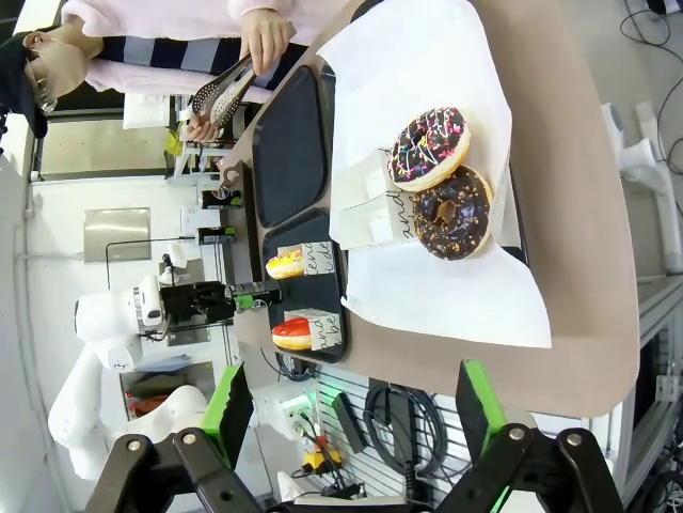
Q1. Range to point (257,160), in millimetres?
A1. 909 millimetres

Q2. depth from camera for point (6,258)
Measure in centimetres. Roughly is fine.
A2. 249 centimetres

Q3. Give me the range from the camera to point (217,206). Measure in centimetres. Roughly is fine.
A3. 100 centimetres

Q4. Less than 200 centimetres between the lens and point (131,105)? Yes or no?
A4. no

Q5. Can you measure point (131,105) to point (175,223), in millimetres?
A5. 1529 millimetres

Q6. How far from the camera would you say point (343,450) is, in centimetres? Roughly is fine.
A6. 96 centimetres

